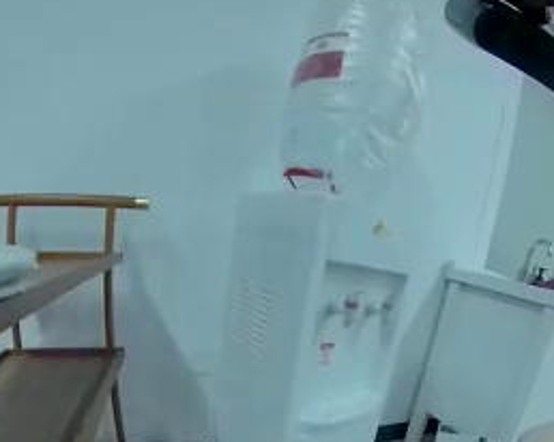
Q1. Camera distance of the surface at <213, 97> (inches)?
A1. 35.7 inches

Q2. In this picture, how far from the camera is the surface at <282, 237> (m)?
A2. 0.579 meters

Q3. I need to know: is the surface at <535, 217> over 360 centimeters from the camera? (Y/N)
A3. N

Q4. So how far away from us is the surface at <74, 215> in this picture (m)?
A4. 0.808 meters

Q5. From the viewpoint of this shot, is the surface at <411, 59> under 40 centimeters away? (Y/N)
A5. N

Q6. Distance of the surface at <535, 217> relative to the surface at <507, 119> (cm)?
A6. 64.4 centimeters

